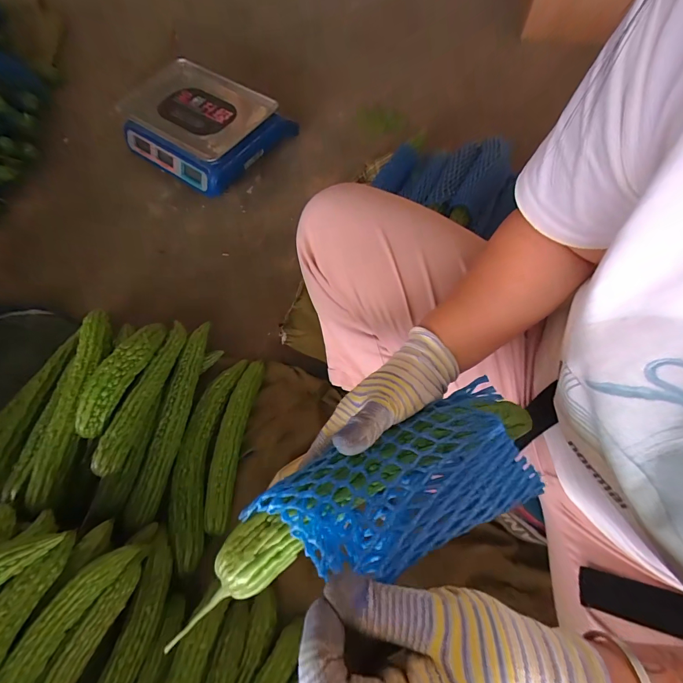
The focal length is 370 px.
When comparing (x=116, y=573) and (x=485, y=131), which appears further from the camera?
(x=485, y=131)

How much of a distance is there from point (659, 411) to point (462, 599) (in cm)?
15.0

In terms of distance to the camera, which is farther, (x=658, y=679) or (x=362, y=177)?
(x=362, y=177)

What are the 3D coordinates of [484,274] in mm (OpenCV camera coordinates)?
(129, -60, 331)

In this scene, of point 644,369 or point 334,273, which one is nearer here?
point 644,369

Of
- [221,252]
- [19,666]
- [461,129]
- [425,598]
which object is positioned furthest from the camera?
[461,129]

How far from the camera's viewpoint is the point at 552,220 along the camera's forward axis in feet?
0.928

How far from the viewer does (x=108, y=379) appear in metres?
0.528

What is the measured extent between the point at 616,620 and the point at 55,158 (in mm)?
1280

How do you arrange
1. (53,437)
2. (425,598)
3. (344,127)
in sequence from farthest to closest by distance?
(344,127) > (53,437) > (425,598)

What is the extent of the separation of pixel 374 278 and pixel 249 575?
29.3 cm

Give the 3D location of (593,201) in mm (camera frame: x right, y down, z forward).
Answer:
(169, -94, 245)

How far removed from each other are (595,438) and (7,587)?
0.584 meters

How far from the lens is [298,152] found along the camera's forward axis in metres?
0.907

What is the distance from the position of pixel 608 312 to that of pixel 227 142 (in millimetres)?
821

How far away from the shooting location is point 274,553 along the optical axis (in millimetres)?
253

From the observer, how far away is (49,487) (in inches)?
20.47

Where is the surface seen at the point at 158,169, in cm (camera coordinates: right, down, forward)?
(-42.2, -39.6, 84.4)

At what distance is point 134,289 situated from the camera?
774 millimetres

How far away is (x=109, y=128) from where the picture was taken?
0.941 metres

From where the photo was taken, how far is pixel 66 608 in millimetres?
408

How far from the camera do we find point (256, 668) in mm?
494

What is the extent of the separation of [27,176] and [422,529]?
1110 mm
